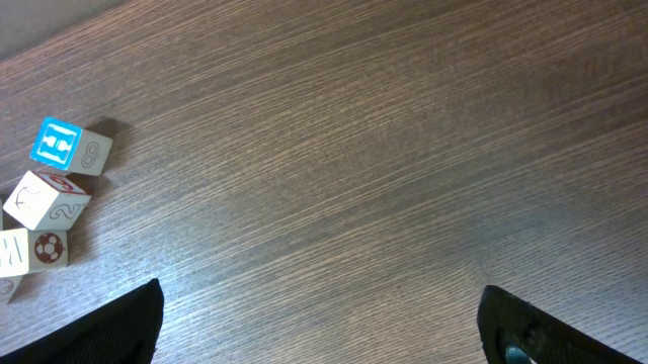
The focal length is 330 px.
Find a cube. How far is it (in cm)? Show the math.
Position in the image: (71, 148)
Edge pixels: (63, 169), (78, 127)
Size in pixels = √((78 - 63)² + (169 - 127)²) = 45 px
Physical size ≈ 2.9 cm
Distance from the camera = focal length × physical size / size in pixels = 330 × 2.9 / 45 = 21.3 cm
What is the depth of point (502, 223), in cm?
21.6
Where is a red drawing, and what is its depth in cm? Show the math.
Position in the image: (48, 248)
Edge pixels: (38, 238), (58, 257)
Size in pixels = √((58 - 38)² + (257 - 238)²) = 28 px
Physical size ≈ 1.8 cm
Distance from the camera = focal length × physical size / size in pixels = 330 × 1.8 / 28 = 21.2 cm
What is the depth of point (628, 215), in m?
0.210
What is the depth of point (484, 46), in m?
0.232
